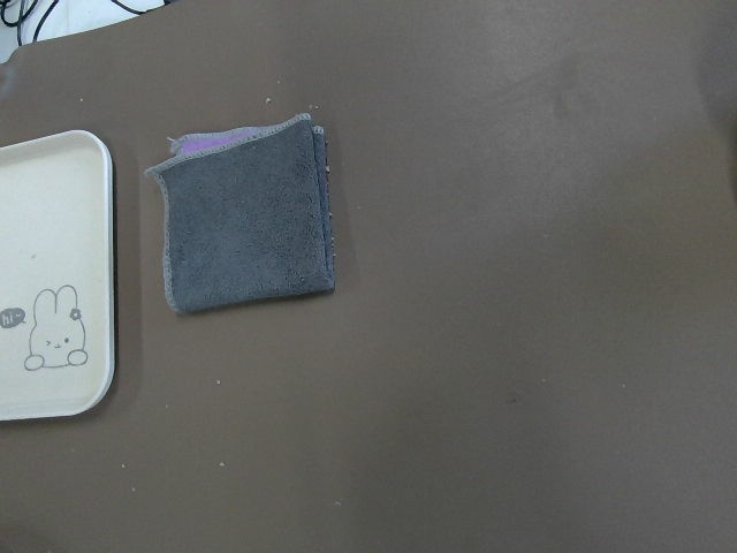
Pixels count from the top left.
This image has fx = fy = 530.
At what distance from the camera does the surface at (493, 176) appear in millimeters? Answer: 343
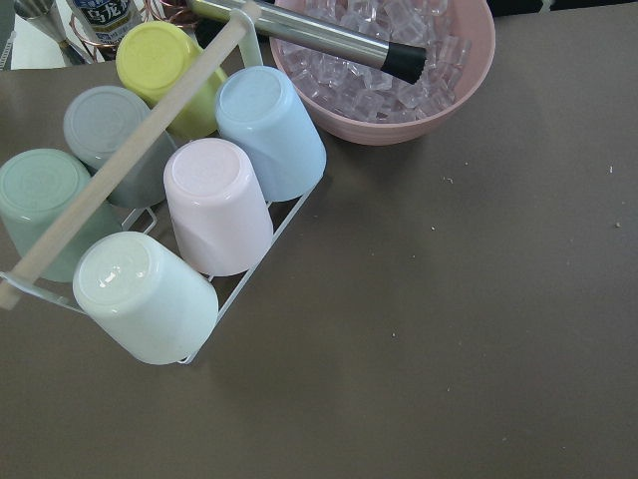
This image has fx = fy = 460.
At what distance from the camera does the surface at (241, 320) appear in millimeters? Answer: 428
